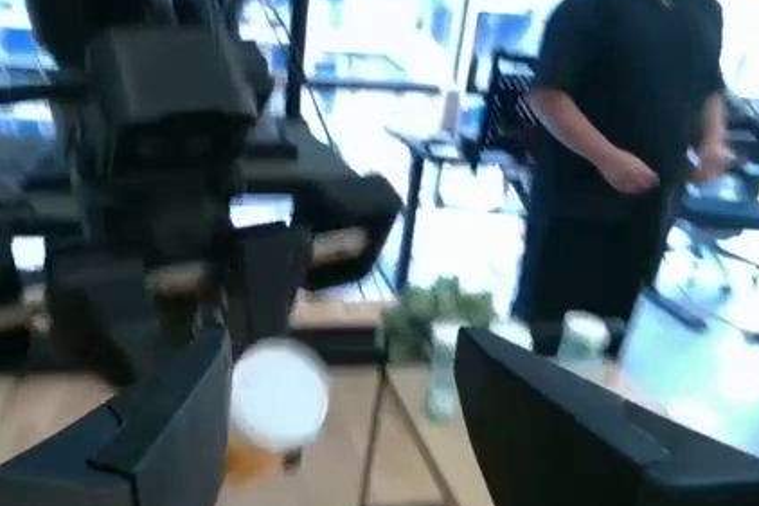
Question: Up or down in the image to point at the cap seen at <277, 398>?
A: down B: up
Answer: A

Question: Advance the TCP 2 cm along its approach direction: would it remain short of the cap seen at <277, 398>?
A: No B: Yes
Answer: B

